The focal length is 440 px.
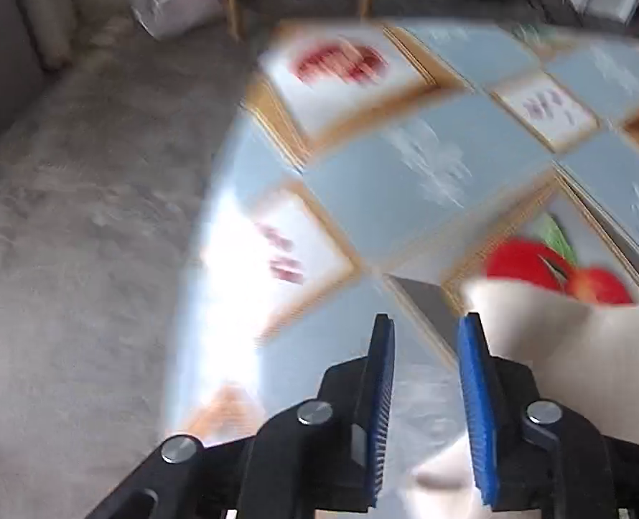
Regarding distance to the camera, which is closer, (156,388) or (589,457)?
(589,457)

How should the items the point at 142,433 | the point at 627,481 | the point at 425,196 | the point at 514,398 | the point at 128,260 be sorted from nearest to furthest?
the point at 627,481 → the point at 514,398 → the point at 425,196 → the point at 142,433 → the point at 128,260

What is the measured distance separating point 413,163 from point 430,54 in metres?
0.110

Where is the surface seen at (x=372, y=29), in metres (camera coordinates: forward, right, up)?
(0.299, 0.034, 0.173)

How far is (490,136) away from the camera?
24.3 cm

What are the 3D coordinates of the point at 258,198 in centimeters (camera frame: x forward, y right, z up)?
(23.4, -3.3, 3.2)

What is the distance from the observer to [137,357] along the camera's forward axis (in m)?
0.662

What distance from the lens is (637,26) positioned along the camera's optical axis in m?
1.233

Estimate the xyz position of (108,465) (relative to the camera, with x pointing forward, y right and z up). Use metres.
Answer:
(0.577, -0.342, -0.316)

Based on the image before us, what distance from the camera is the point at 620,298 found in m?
0.188

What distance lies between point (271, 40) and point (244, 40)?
0.242ft

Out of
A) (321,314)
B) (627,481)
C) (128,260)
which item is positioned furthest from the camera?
(128,260)

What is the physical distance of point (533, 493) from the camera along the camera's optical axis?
0.062 metres

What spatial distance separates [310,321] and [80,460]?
24.52 inches

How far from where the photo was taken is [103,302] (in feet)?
2.314

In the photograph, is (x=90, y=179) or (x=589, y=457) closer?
(x=589, y=457)

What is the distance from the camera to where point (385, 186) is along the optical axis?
0.222 m

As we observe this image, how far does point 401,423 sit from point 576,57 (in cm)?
31.7

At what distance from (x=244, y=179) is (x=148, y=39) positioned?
108.4cm

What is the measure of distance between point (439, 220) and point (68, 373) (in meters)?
0.689

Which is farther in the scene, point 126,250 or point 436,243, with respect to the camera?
point 126,250

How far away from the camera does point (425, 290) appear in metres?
0.193

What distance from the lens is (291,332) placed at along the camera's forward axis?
190 mm
